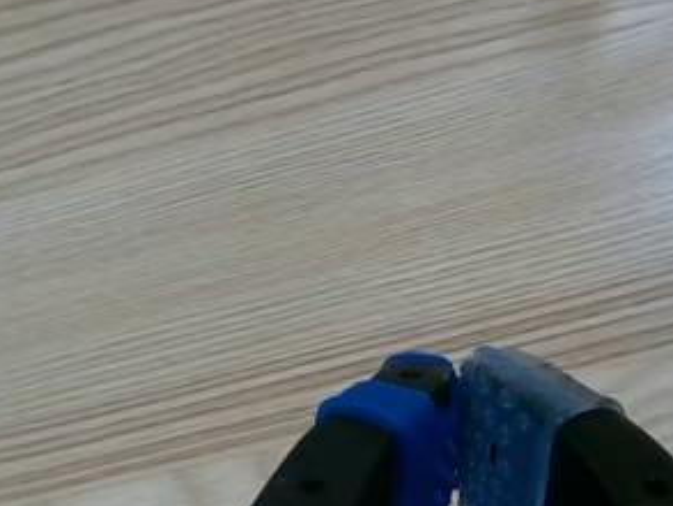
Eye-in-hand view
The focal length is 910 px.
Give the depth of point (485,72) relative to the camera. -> 0.242 meters.
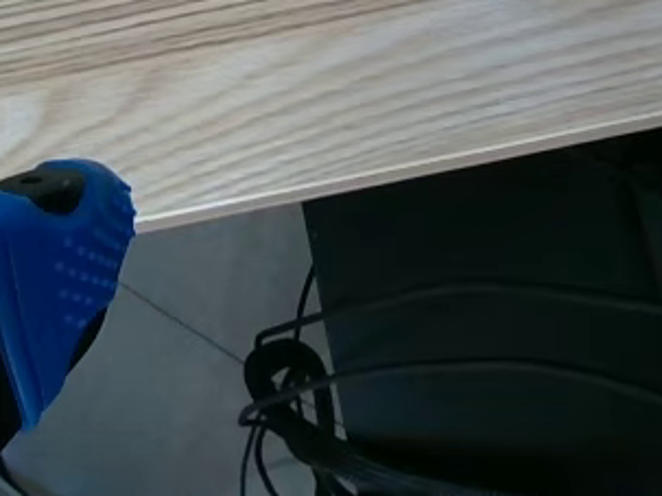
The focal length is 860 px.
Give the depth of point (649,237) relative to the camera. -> 0.404 meters.
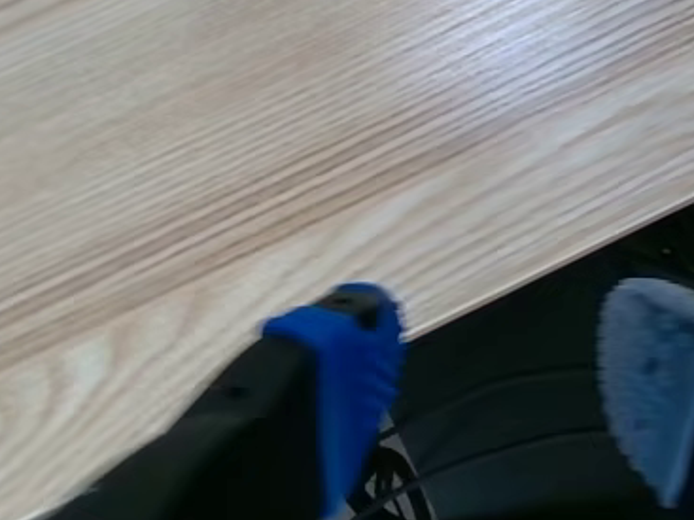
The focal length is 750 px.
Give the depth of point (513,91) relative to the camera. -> 0.196 meters.
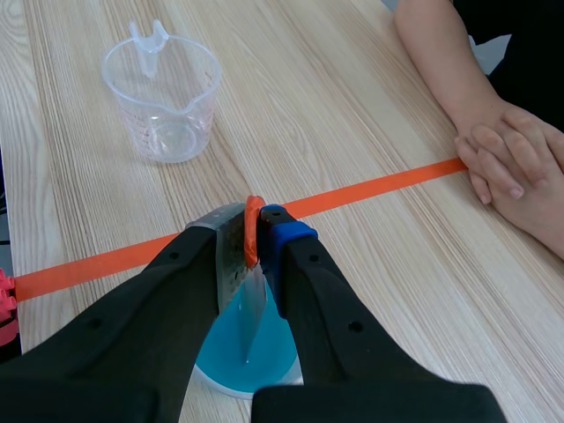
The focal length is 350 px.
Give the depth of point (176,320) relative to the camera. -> 0.082 meters.
